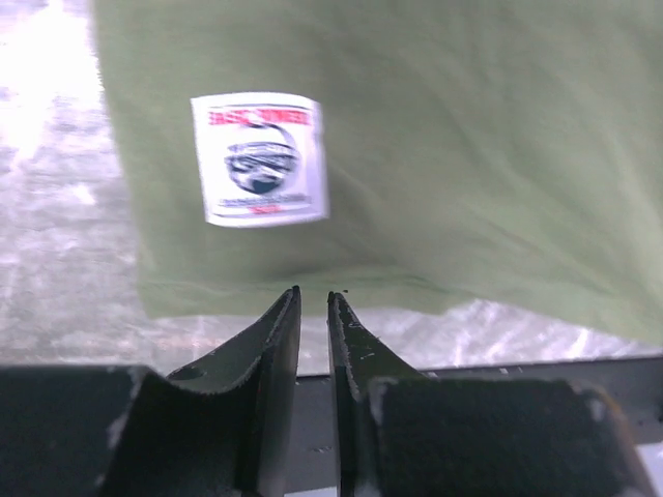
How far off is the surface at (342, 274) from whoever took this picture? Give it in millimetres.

About 186 millimetres.

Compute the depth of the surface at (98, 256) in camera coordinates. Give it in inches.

It's about 6.1 inches away.

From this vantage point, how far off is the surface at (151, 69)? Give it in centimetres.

12.3 centimetres.

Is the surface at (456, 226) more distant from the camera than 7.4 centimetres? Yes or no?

yes

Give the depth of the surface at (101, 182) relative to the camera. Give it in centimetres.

Roughly 13.9 centimetres from the viewpoint.

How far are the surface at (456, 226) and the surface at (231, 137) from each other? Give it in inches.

roughly 4.3 inches

